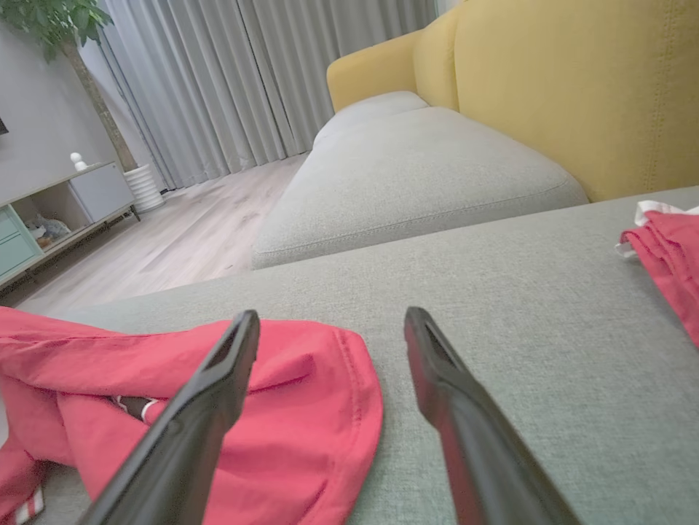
* **measured depth of the spot at pixel (x=274, y=65):** 3.32 metres
* **sensor-to-spot at pixel (x=128, y=89) distance:** 3.41 metres
* **the spot at pixel (x=2, y=490) depth:** 0.18 metres
* **viewer distance to the spot at pixel (x=375, y=112):** 1.78 metres
* **sensor-to-spot at pixel (x=3, y=94) distance:** 2.24 metres
* **the spot at pixel (x=55, y=175) depth:** 2.51 metres
* **depth to the spot at pixel (x=328, y=417):** 0.19 metres
